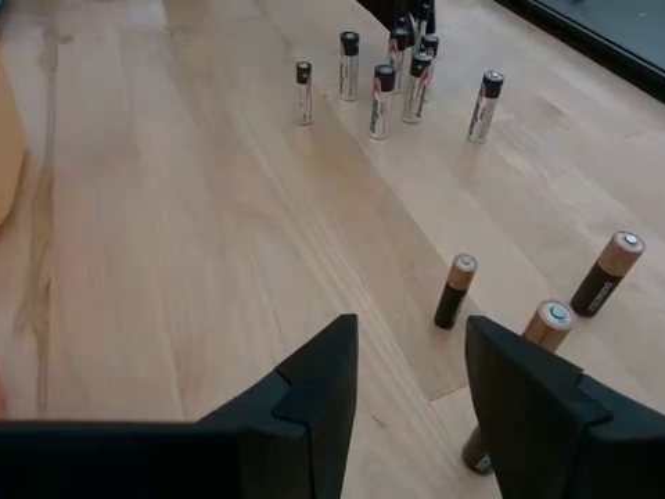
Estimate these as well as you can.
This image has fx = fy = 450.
How far back from the lens is the dark batteries at (455,290)? Answer: 7.2 inches
closer one? point (130,216) / point (266,354) Answer: point (266,354)
What is the distance between the camera and point (2,311)? Answer: 8.1 inches
Tell me the distance from the viewpoint to point (229,61). Answer: 15.0 inches
Check whether the distance from the camera to point (567,162) is below 21 inches. Answer: yes
